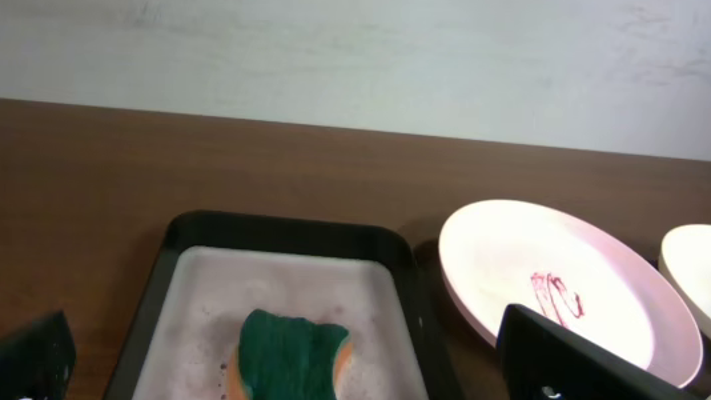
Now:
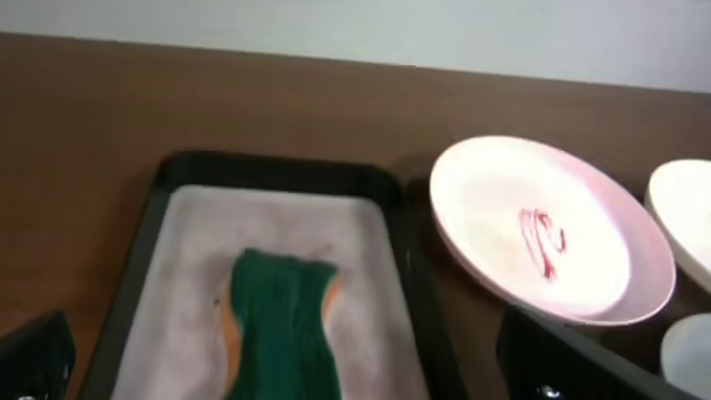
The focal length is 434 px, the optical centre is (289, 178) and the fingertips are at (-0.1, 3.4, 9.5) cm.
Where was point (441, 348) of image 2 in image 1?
out of view
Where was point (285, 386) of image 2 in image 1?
out of view
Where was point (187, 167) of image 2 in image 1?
[196, 227]
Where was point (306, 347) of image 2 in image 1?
out of view
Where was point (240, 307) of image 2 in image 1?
[249, 370]
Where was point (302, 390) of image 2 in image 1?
out of view
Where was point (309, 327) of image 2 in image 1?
[321, 393]
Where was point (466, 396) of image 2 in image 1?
out of view
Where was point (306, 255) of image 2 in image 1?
[316, 318]
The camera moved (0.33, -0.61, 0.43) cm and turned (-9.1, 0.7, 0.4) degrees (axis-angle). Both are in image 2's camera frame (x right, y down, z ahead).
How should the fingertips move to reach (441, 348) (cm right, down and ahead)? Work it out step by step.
Same point in image 1: out of view, so can't triangulate
Depth by eye ≈ 24.8 cm
Right of the camera = (x − centre x) × depth ÷ focal length = (441 − 289) × 24.8 ÷ 434 = 8.7 cm
Down from the camera = (y − centre y) × depth ÷ focal length = (348 − 178) × 24.8 ÷ 434 = 9.7 cm
Offset = (right, down, depth) − fingertips = (8.7, 9.7, 24.8) − (-0.1, 3.4, 9.5) = (8.8, 6.3, 15.3) cm
Between the fingers? no
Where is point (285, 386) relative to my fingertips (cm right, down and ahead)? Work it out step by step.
Same point in image 1: out of view, so can't triangulate
Depth by eye ≈ 21.7 cm
Right of the camera = (x − centre x) × depth ÷ focal length = (285 − 289) × 21.7 ÷ 434 = -0.2 cm
Down from the camera = (y − centre y) × depth ÷ focal length = (386 − 178) × 21.7 ÷ 434 = 10.4 cm
Offset = (right, down, depth) − fingertips = (-0.2, 10.4, 21.7) − (-0.1, 3.4, 9.5) = (-0.1, 7.0, 12.2) cm
Between the fingers? no
